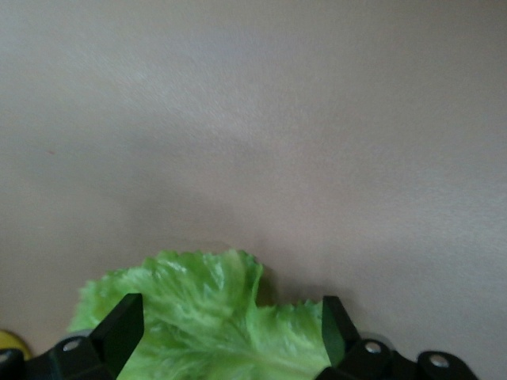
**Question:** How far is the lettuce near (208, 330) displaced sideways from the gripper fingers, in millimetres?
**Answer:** left 12mm

